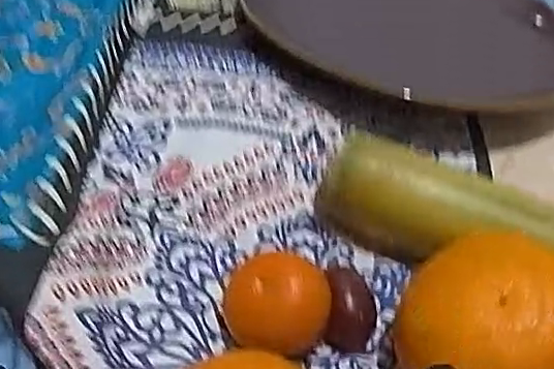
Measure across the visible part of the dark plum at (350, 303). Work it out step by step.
Actual span ~ 2.8 cm
Endpoints: (350, 353), (351, 268)
Span in the image = sqrt((351 - 350)**2 + (353 - 268)**2) = 85 px
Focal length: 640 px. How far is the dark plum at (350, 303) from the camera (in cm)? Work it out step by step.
Distance from the camera = focal length * actual span / span in the image = 640 * 2.8 / 85 = 21.1 cm
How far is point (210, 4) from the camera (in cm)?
33.4
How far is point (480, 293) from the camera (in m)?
0.169
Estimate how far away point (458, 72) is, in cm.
30.0
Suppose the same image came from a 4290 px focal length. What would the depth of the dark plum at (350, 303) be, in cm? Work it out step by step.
Distance from the camera = focal length * actual span / span in the image = 4290 * 2.8 / 85 = 141.3 cm
